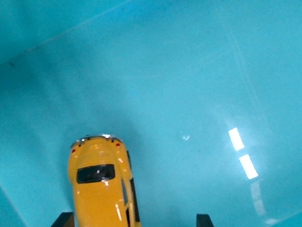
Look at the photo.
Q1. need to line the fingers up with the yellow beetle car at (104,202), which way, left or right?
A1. left

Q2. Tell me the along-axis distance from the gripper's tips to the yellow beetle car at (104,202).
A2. 1 cm

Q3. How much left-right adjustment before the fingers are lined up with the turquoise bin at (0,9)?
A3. 7 cm left

